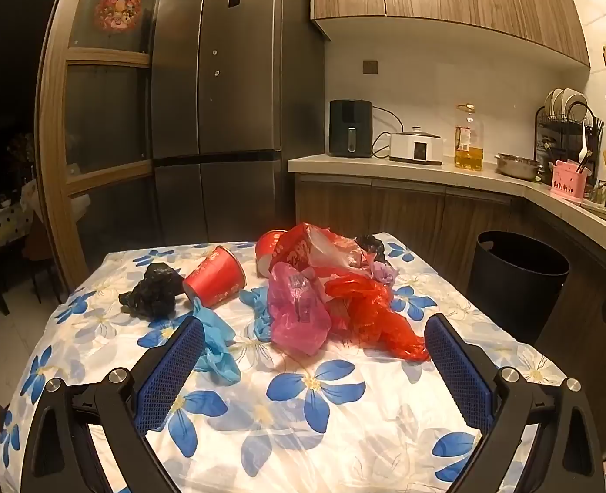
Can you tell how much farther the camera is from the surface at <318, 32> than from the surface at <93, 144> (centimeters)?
by 21.9 cm
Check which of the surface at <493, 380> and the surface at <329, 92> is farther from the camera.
That's the surface at <329, 92>.
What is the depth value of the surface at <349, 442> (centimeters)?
Depth: 19.8 cm.
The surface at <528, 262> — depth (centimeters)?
I'd say 47.5 cm.
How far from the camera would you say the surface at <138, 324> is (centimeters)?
It's roughly 32.6 cm from the lens.
